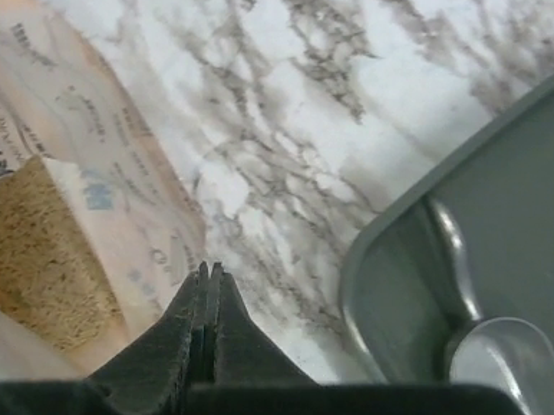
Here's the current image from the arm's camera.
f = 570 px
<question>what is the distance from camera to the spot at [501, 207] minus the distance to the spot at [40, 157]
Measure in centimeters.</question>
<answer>It's 24.4 centimeters deeper.</answer>
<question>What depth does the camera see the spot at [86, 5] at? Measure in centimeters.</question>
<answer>About 41.3 centimeters from the camera.</answer>
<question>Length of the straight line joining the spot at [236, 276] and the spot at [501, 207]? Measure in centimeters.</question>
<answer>Close to 21.7 centimeters.</answer>
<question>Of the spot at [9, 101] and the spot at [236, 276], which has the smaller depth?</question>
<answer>Going with the spot at [9, 101].</answer>
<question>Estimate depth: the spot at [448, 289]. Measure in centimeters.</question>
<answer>Close to 43.3 centimeters.</answer>
